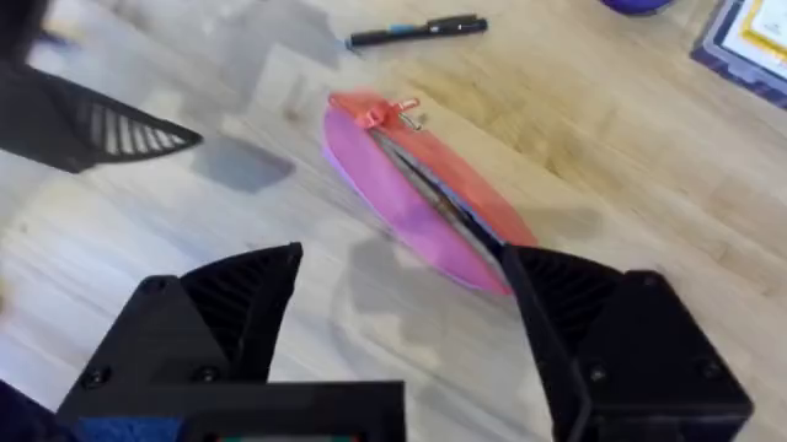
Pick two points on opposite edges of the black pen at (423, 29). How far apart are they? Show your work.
Real size: about 12.9 cm
Edges: (347, 39), (485, 21)
Apparent size = sqrt((485 - 347)^2 + (39 - 21)^2) = 139 px
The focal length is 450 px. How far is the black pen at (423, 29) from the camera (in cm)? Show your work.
Distance = focal length * real size / apparent size = 450 * 12.9 / 139 = 41.8 cm
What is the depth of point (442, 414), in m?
0.428
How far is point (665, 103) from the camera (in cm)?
42.3
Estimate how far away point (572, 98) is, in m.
0.424
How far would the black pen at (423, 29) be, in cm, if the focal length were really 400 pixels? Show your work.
Distance = focal length * real size / apparent size = 400 * 12.9 / 139 = 37.1 cm
